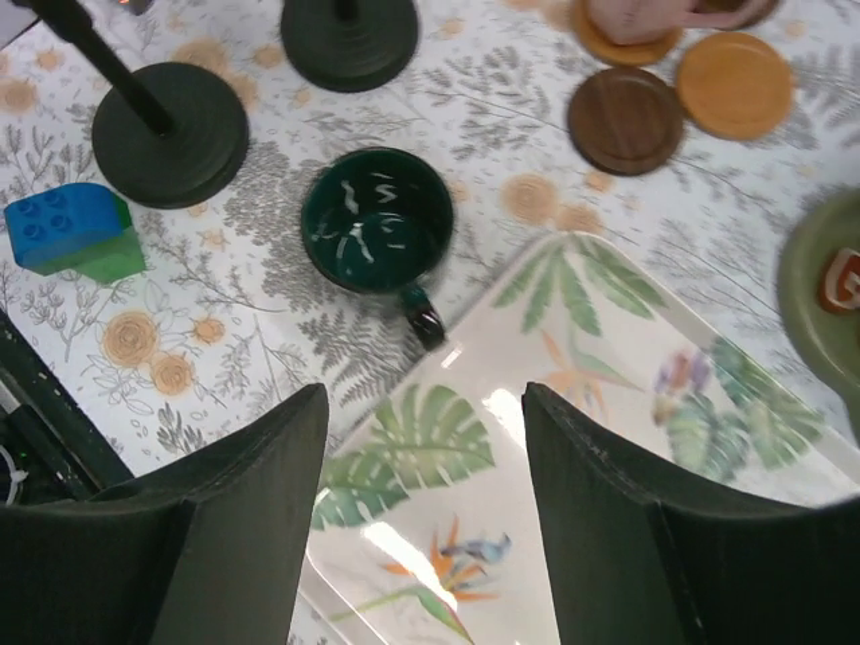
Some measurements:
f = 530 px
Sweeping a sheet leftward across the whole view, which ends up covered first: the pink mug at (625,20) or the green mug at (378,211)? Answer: The pink mug.
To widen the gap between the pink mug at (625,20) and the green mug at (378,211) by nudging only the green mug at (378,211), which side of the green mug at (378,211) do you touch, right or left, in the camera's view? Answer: Right.
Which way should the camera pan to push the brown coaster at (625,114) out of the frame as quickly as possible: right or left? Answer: Left.
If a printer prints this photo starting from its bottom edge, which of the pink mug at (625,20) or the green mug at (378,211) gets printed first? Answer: The green mug.
